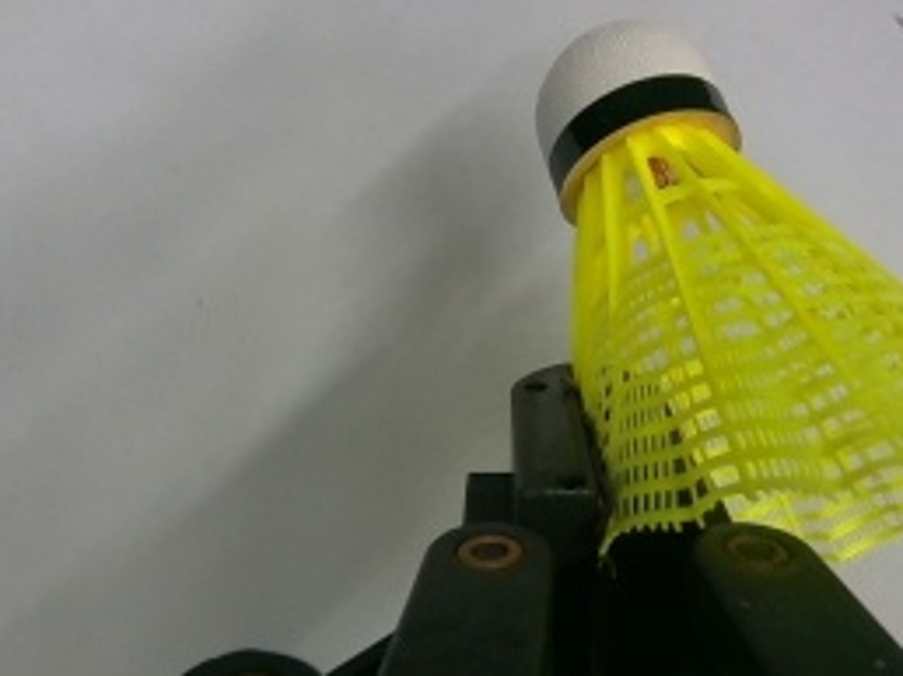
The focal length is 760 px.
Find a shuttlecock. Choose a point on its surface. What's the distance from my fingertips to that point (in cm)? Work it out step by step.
Where the fingertips would meet: pixel (572, 457), depth ≈ 11.4 cm
Shuttlecock: pixel (743, 369), depth ≈ 8.4 cm
Forward = object depth - fingertip depth = 8.4 - 11.4 = -3.0 cm
Right of the fingertips ≈ 1.6 cm
Down from the fingertips ≈ -1.2 cm
Total distance = √(forward² + right² + down²) = √((-3.0)² + 1.6² + (-1.2)²) = 3.6 cm
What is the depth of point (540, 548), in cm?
7.7
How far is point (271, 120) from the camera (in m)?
0.146
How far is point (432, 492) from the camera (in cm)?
14.4
